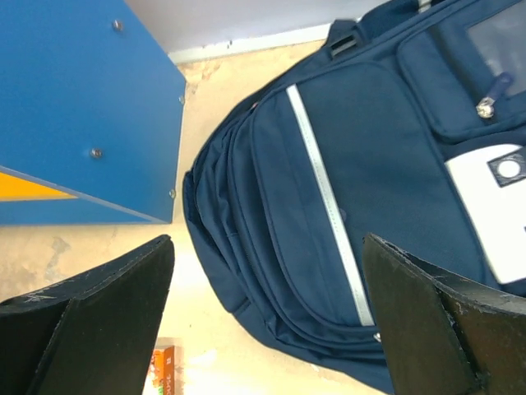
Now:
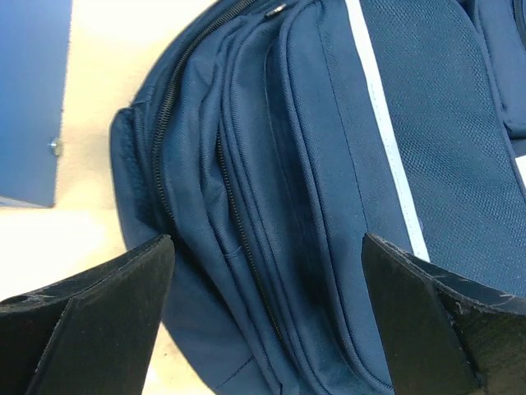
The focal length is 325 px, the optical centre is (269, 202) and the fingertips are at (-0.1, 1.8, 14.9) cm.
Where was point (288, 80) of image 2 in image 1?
[253, 143]
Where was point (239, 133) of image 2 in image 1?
[234, 175]
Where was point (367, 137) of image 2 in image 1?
[302, 163]
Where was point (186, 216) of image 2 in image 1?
[206, 217]
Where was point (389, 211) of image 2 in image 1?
[316, 205]
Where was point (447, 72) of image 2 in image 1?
[372, 111]
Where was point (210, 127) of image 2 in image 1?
[220, 173]
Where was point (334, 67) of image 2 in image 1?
[281, 129]
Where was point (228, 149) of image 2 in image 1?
[229, 183]
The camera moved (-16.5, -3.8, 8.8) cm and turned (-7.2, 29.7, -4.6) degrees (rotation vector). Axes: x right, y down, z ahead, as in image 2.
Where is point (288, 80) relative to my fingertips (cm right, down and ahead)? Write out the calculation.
In image 1: (253, 143)
Lens distortion: small
Without the rotation = (253, 143) rotated by (7.2, -29.7, 4.6) degrees = (66, 74)
Disparity in x = 66 - 288 = -222 px
Pixels from centre = 66 - 269 = -203 px
Depth = (focal length × move right - pixels from centre × move ahead) / disparity = (325 × (-16.5) - (-203) × 8.8) / (-222) = (-5362.5 - (-1786.4)) / (-222) = -3576.1 / (-222) = 16.1 cm
Right of the camera = (x - centre x) × depth / focal length = (288 - 269) × 16.1 / 325 = 0.9 cm
Down from the camera = (y - centre y) × depth / focal length = (80 - 202) × 16.1 / 325 = -6.0 cm
From the fingertips = (right, down, depth) - fingertips = (0.9, -6.0, 16.1) - (-0.1, 1.8, 14.9) = (1.0, -7.8, 1.2) cm
Between the fingers? no
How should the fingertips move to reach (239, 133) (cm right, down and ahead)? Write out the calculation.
In image 1: (234, 175)
Lens distortion: small
Without the rotation = (234, 175) rotated by (7.2, -29.7, 4.6) degrees = (36, 110)
Disparity in x = 36 - 239 = -203 px
Pixels from centre = 36 - 269 = -233 px
Depth = (focal length × move right - pixels from centre × move ahead) / disparity = (325 × (-16.5) - (-233) × 8.8) / (-203) = (-5362.5 - (-2050.4)) / (-203) = -3312.1 / (-203) = 16.3 cm
Right of the camera = (x - centre x) × depth / focal length = (239 - 269) × 16.3 / 325 = -1.5 cm
Down from the camera = (y - centre y) × depth / focal length = (133 - 202) × 16.3 / 325 = -3.5 cm
From the fingertips = (right, down, depth) - fingertips = (-1.5, -3.5, 16.3) - (-0.1, 1.8, 14.9) = (-1.4, -5.3, 1.4) cm
Between the fingers? no
